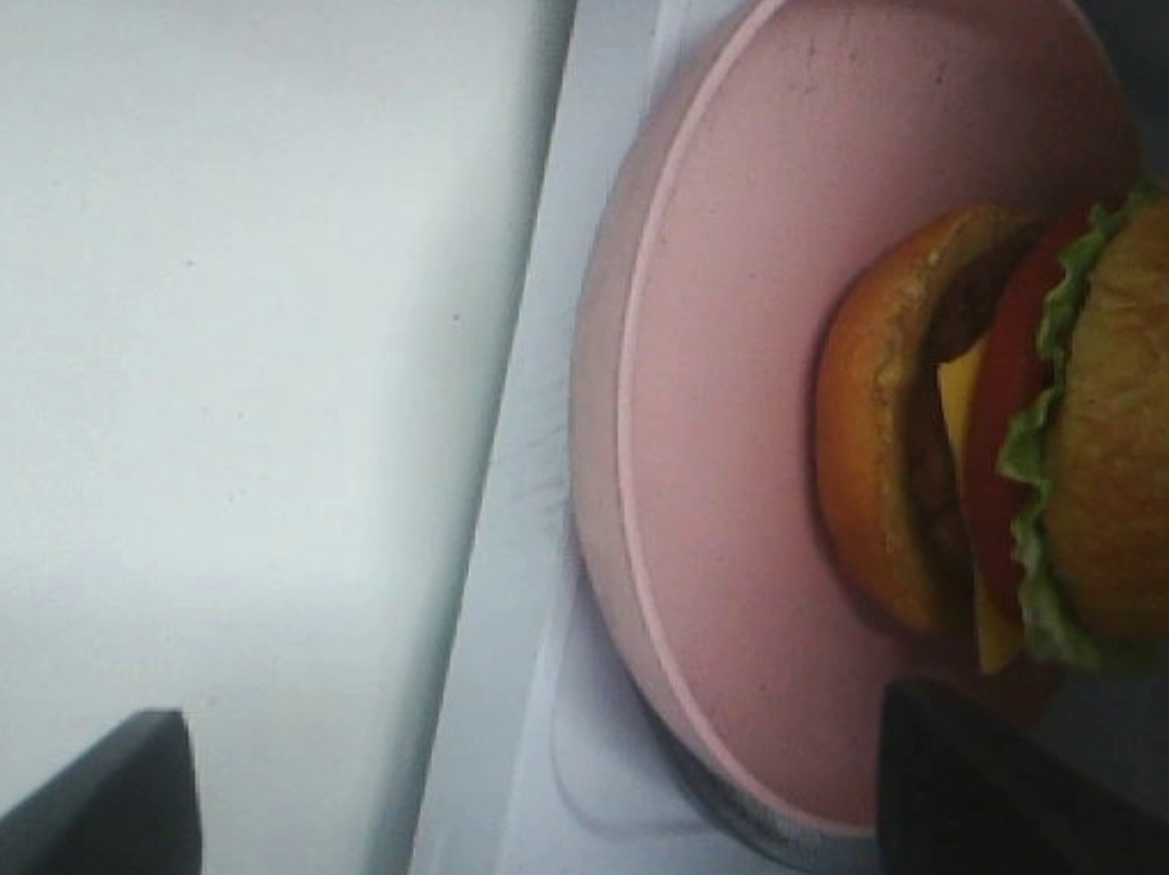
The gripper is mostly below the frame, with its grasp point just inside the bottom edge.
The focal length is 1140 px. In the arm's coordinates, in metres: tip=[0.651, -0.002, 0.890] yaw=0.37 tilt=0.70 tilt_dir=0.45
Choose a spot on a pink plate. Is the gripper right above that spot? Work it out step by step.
Pink plate: pixel (756, 380)
Spot straight below the gripper: (45, 489)
Offset right in the image ≈ 0.151 m
Offset up in the image ≈ 0.010 m
Image right, in the arm's axes = (cos(yaw), sin(yaw)) = (cos(0.37), sin(0.37)) = (0.932, 0.362)
Image up, in the arm's axes = (-sin(yaw), cos(yaw)) = (-0.362, 0.932)
Move = offset right · image right + offset up · image up = 0.151 · (0.932, 0.362) + 0.010 · (-0.362, 0.932) = (0.137, 0.064) m
Target = tip + move = (0.651, -0.002) + (0.137, 0.064) = (0.788, 0.062) m
Length of the move = √(0.137² + 0.064²) = 0.151 m
Lined up (within 0.02 m)? 0.151 ≥ 0.02, so no
